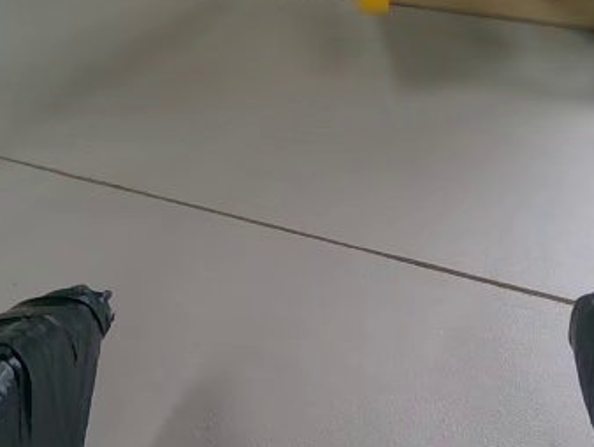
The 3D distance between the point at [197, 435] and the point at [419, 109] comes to 15.0 cm.
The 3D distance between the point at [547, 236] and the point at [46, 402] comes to 13.7 cm.
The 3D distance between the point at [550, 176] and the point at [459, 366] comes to 8.7 cm.
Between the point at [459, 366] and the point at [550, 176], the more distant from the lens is the point at [550, 176].
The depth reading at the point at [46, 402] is 7.6 cm.
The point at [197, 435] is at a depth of 12.5 cm.
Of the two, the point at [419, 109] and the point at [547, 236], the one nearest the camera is the point at [547, 236].
